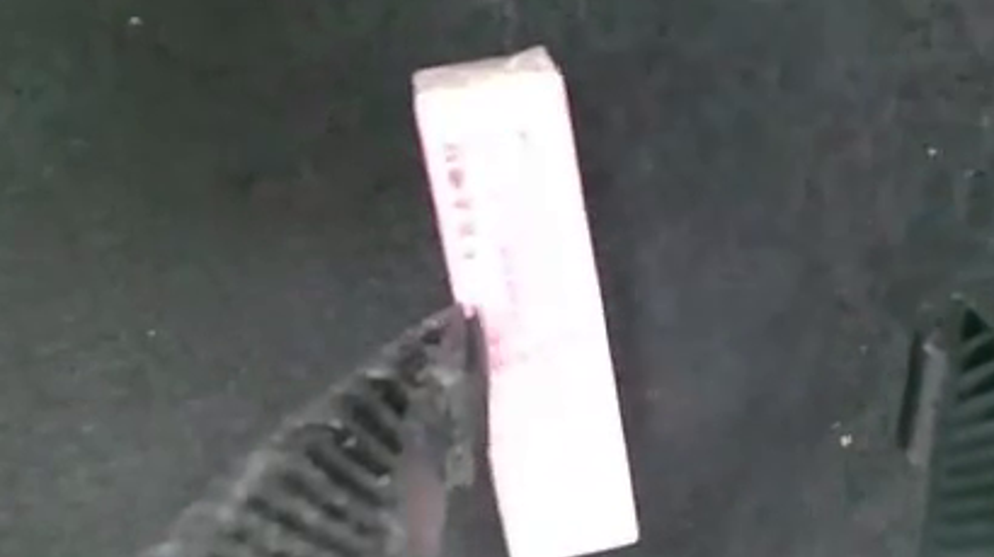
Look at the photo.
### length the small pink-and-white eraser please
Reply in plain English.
Probably 2.6 inches.

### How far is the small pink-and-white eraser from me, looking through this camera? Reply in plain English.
Maybe 4.9 inches.

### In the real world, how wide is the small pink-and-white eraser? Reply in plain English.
I'd say 0.6 inches.

